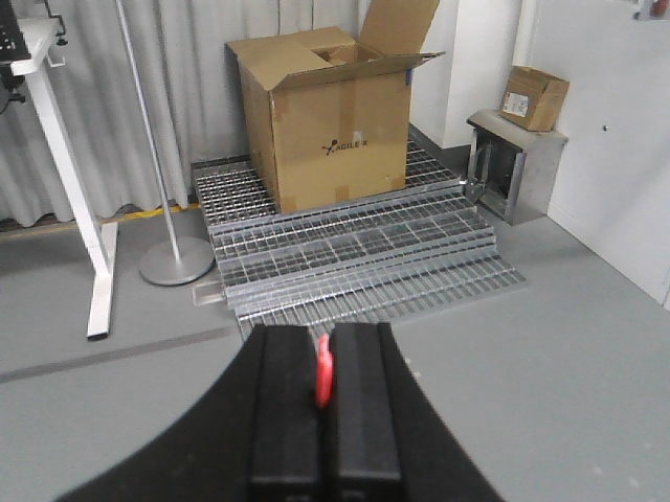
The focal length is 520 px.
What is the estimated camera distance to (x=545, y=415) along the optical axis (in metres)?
1.317

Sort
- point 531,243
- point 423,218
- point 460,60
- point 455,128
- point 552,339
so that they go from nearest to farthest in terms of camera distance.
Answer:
point 552,339, point 423,218, point 531,243, point 460,60, point 455,128

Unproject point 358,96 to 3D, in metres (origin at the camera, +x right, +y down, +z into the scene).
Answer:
(0.109, -0.406, 1.625)

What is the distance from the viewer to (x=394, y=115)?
1.711 meters

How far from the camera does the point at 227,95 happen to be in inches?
83.97

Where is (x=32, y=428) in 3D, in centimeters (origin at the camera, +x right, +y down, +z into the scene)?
(-73.7, 51.5, 131.8)

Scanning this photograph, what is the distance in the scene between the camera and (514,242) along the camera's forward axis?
6.415 ft

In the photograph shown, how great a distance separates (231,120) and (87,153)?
0.578m

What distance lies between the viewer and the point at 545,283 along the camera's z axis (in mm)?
1747

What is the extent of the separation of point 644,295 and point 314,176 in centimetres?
113.6

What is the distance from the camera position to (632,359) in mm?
1464

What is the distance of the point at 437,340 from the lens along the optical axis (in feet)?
5.063

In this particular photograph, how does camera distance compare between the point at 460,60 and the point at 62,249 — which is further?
the point at 460,60

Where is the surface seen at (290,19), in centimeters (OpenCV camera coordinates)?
(-13.2, -82.0, 206.2)

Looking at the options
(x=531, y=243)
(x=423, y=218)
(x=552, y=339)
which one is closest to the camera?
(x=552, y=339)

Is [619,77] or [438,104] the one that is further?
[438,104]

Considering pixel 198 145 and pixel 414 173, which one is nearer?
pixel 414 173

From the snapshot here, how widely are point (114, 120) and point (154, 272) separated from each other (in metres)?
0.620

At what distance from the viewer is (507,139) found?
189.2cm

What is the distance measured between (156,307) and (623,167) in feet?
5.196

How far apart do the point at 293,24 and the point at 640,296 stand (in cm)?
159.0

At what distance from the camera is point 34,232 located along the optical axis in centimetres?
205.3

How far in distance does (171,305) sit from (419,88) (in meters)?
1.551
